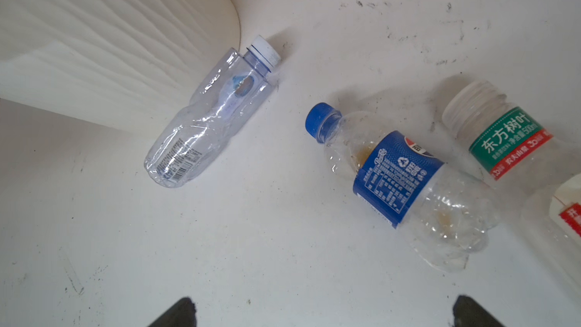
Suppose a caption reads 'the Pocari Sweat bottle seen at (235,88) appears on the right side of the blue-capped bottle seen at (432,201)'. Is the caption in error? Format: JSON
Answer: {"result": "yes"}
For a person standing opposite the camera and facing it, which side of the Pocari Sweat bottle seen at (235,88) is the blue-capped bottle seen at (432,201) on from their point of view, right or left? Format: JSON
Answer: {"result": "left"}
With y measured upward from the image's bottom edge, which of the blue-capped bottle seen at (432,201) or the white cap seen at (260,48) comes first when sorting by y descending? Format: JSON
Answer: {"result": "the white cap"}
